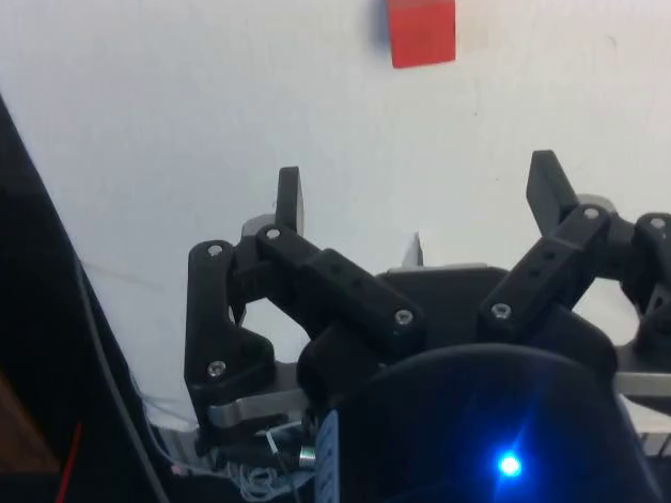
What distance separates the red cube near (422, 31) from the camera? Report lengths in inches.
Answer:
19.2
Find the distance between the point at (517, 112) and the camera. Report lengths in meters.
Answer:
0.600
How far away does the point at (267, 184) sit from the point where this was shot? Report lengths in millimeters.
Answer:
651
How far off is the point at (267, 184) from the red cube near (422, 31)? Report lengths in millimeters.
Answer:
231
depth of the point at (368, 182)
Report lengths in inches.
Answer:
25.6
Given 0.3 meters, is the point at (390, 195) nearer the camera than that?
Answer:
no
